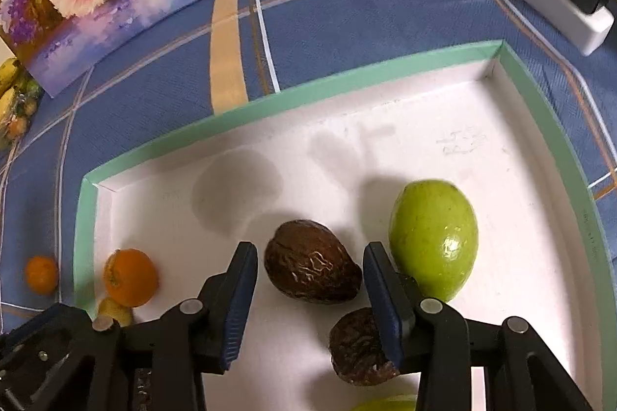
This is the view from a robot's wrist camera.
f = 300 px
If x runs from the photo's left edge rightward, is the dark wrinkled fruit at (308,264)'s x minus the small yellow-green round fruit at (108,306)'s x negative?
No
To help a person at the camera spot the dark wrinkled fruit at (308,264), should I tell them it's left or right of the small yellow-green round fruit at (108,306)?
Right
